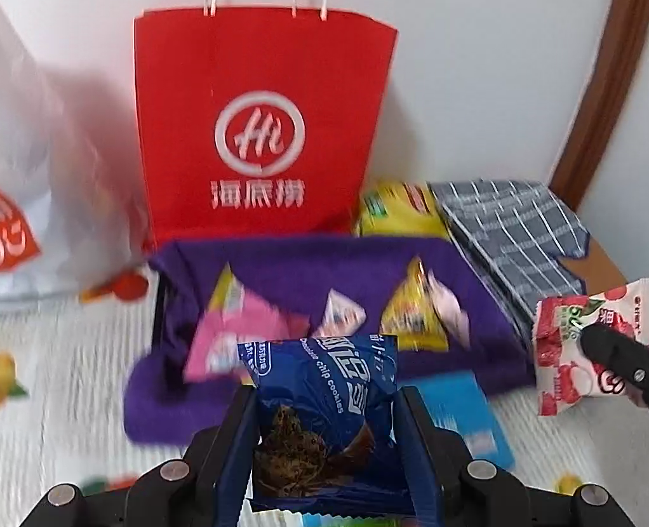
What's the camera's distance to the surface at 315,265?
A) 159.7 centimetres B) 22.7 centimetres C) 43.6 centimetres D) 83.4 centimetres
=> C
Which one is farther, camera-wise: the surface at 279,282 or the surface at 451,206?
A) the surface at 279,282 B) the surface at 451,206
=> B
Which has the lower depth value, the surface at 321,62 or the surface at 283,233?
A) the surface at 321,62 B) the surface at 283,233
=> A
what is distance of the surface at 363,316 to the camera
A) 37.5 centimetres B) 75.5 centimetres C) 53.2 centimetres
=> A
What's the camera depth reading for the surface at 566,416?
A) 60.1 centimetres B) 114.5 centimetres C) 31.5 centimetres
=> C
